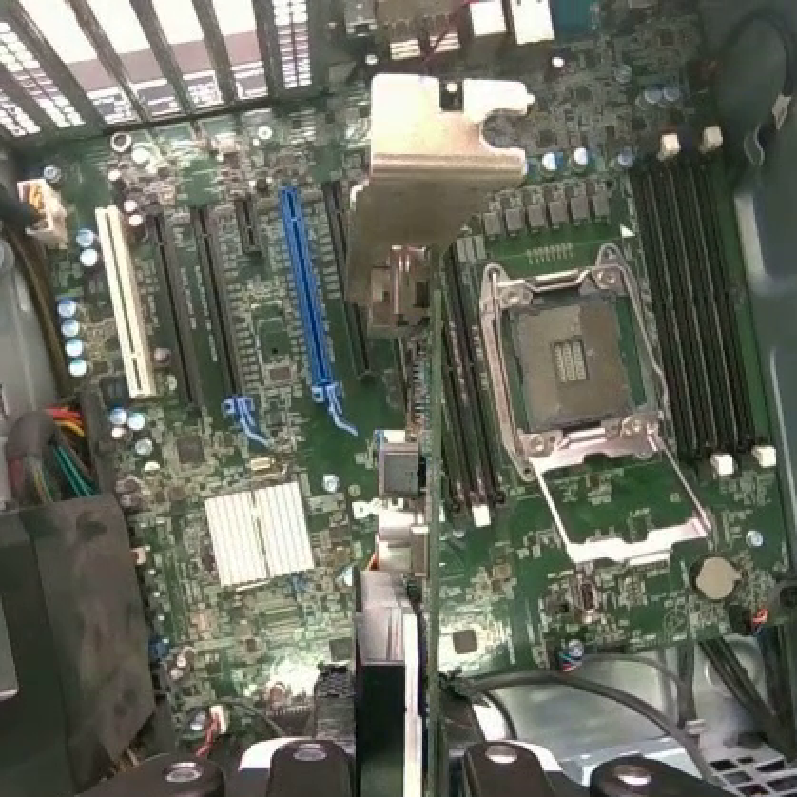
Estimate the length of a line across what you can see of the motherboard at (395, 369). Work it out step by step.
True size ~ 30.8 cm
Opposite edges: (101, 424), (746, 304)
Size in pixels = sqrt((746 - 101)**2 + (424 - 304)**2) = 656 px
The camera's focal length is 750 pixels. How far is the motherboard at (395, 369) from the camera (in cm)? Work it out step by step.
Distance from the camera = focal length * true size / size in pixels = 750 * 30.8 / 656 = 35.2 cm
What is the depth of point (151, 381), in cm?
34.0
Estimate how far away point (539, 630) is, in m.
0.357
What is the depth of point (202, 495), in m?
0.351
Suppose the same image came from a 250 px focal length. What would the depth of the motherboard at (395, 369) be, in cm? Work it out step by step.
Distance from the camera = focal length * true size / size in pixels = 250 * 30.8 / 656 = 11.7 cm
